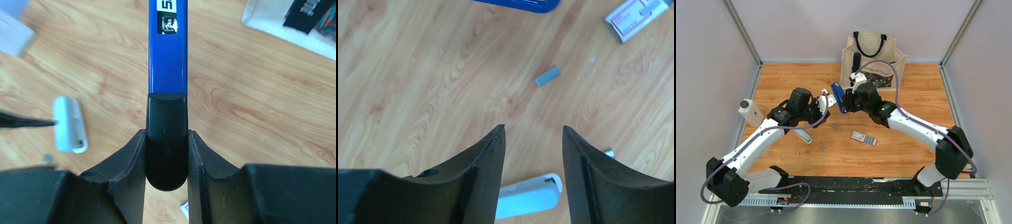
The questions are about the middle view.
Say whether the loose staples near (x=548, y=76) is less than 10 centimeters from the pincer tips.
No

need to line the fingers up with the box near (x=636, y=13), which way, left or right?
Right

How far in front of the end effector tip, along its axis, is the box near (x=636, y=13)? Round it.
~7 inches

